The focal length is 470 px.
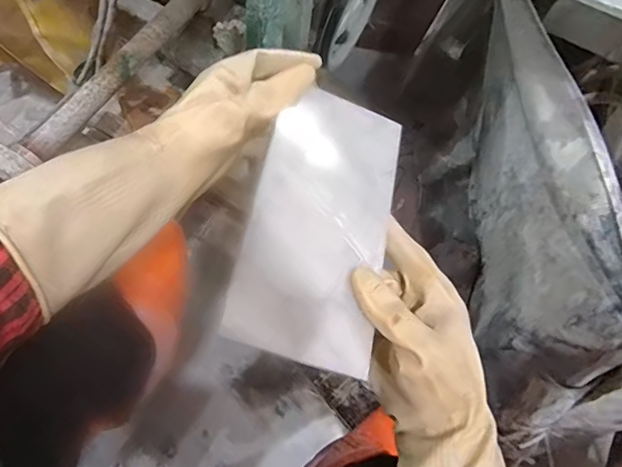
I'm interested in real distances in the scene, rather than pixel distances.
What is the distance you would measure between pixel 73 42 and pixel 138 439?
0.804m

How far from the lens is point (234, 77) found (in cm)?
35.3

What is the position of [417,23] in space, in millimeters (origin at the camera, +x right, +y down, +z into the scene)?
(301, -603, 1339)

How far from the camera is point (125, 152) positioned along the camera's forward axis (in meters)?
0.291

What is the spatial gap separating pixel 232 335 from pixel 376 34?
127.3 cm

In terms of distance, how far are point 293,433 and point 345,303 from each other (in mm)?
874

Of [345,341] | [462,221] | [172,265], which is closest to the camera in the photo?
[345,341]

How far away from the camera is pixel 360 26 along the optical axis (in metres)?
0.895

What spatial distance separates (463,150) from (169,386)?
36.75 inches

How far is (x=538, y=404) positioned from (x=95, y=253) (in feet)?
2.021

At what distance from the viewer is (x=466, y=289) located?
1060mm

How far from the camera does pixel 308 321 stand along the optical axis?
301mm

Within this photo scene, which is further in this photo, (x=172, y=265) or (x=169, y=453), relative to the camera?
(x=169, y=453)

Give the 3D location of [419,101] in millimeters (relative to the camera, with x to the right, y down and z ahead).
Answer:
(318, -396, 1408)

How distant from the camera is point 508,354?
2.568ft

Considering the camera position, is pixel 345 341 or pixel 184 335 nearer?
pixel 345 341

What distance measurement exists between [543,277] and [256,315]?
23.63 inches

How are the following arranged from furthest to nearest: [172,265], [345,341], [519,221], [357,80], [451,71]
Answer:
[357,80] > [451,71] > [519,221] > [172,265] > [345,341]

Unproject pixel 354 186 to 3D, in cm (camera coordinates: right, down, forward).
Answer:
(3.0, -3.5, 34.3)

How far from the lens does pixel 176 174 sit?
1.019ft

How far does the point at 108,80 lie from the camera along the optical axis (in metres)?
0.640

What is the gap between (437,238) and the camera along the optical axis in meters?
1.255

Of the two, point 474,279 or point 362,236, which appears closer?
point 362,236
